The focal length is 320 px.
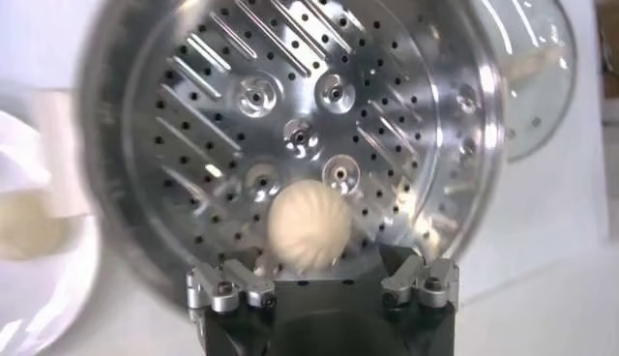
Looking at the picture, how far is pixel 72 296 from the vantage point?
37.0 cm

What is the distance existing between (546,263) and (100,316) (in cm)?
72.8

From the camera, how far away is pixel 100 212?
0.637 ft

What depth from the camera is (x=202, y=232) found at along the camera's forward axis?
11.11 inches

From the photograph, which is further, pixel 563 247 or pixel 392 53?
pixel 563 247

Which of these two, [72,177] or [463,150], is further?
[463,150]

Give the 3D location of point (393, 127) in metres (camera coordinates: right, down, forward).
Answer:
(0.081, -0.057, 0.318)

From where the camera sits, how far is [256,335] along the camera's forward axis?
0.13 metres

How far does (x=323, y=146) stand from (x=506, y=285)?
478 millimetres

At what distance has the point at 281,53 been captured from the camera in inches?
10.92

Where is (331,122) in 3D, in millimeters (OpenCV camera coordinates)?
(18, -58, 300)

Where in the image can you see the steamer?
[291,98]

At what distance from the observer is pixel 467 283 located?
1.776ft

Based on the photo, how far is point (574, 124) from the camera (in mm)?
569

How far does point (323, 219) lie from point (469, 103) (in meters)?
0.17

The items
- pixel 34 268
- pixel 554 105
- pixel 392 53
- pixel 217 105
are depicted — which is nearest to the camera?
pixel 217 105

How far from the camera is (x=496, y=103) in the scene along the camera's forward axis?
0.26m

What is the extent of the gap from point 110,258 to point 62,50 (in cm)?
25.0
